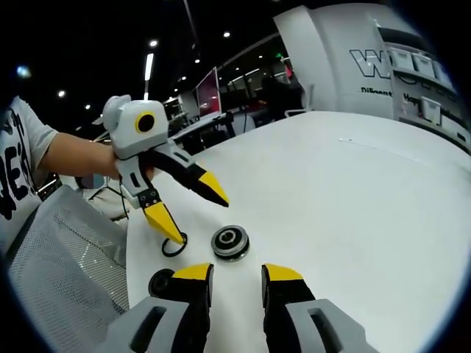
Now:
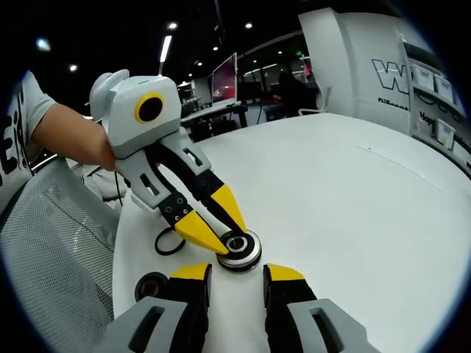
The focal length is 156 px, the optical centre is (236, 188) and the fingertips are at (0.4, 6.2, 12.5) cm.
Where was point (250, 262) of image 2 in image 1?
[239, 250]
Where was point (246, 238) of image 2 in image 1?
[235, 231]
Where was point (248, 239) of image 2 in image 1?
[236, 232]
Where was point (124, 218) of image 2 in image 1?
[131, 227]
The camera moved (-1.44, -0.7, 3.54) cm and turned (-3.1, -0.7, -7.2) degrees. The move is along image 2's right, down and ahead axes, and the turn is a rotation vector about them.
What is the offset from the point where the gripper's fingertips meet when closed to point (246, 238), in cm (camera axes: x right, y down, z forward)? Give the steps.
Same point in image 1: (235, 231)
Lens distortion: small
Corrected for the turn = (235, 231) rotated by (3.1, 0.7, 7.2) degrees = (232, 222)
Shift in y = 222 − 238 = -16 px
Pixels from centre = 222 − 188 = 34 px
Depth = (focal length × move down − pixels from centre × move ahead) ÷ shift = (156 × (-0.7) − 34 × 3.54) ÷ (-16) = (-109.2 − 120.36) ÷ (-16) = -229.56 ÷ (-16) = 14.3 cm
Right of the camera ≈ 0.9 cm
Down from the camera ≈ 4.8 cm
Offset = (right, down, depth) − fingertips = (0.9, 4.8, 14.3) − (0.4, 6.2, 12.5) = (0.5, -1.4, 1.8) cm
Between the fingers? no
